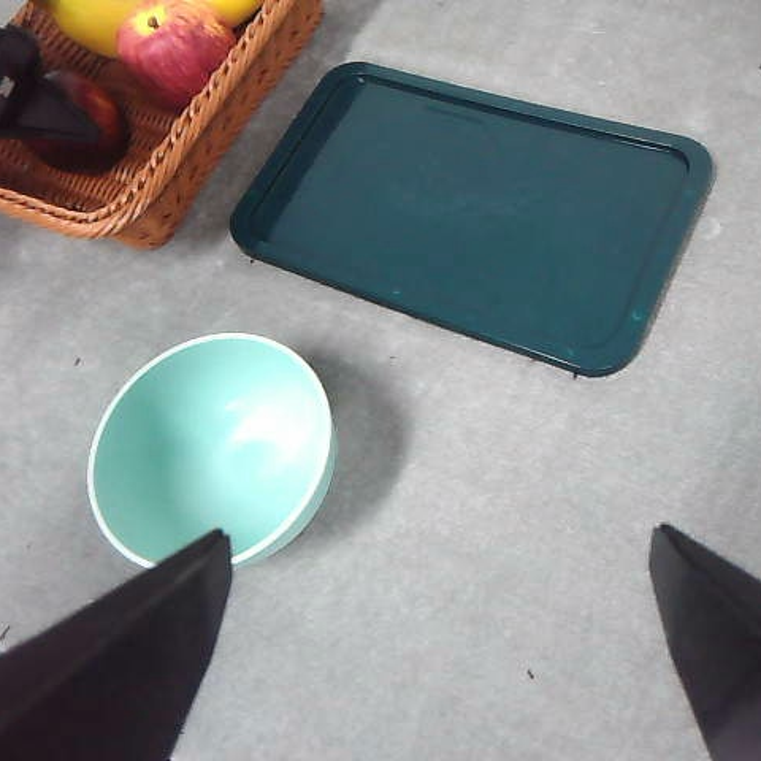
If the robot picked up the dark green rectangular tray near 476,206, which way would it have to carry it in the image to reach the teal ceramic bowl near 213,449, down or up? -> down
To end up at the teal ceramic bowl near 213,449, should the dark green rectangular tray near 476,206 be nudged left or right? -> left
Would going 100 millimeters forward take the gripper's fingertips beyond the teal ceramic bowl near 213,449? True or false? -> false
